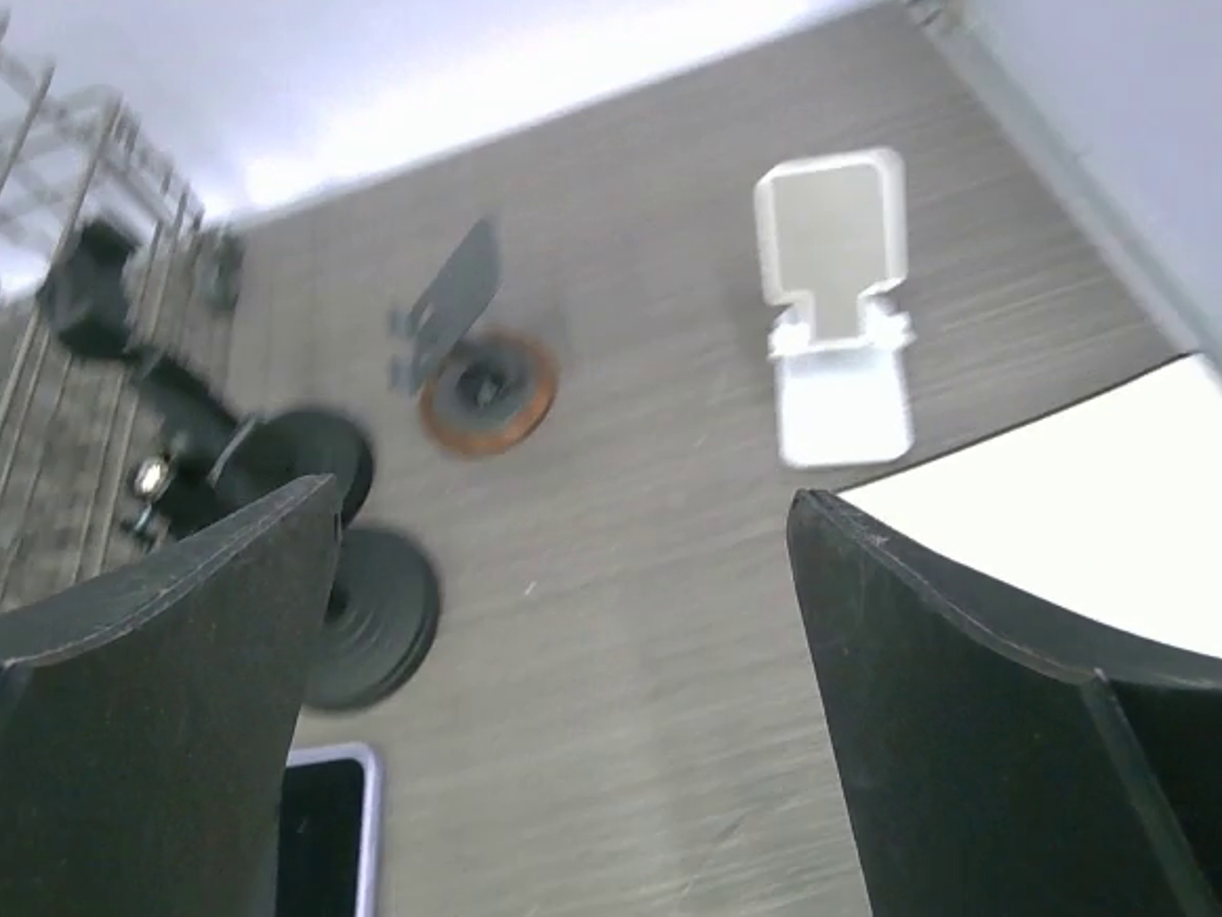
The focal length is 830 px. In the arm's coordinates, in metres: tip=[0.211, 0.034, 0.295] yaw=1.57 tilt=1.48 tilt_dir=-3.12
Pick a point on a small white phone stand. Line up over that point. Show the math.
Small white phone stand: at (827, 211)
Going straight down, the gripper lands at: (752, 791)
Gap right in the image ≈ 0.078 m
Gap up in the image ≈ 0.244 m
Image right, in the arm's axes = (cos(yaw), sin(yaw)) = (cos(1.57), sin(1.57)) = (0.001, 1.000)
Image up, in the arm's axes = (-sin(yaw), cos(yaw)) = (-1.000, 0.001)
Move = gap right · image right + gap up · image up = 0.078 · (0.001, 1.000) + 0.244 · (-1.000, 0.001) = (-0.244, 0.078) m
Target = tip + move = (0.211, 0.034) + (-0.244, 0.078) = (-0.033, 0.112) m
Length of the move = √((-0.244)² + 0.078²) = 0.256 m
Lined up already (within 0.02 m)? 0.256 ≥ 0.02, so no
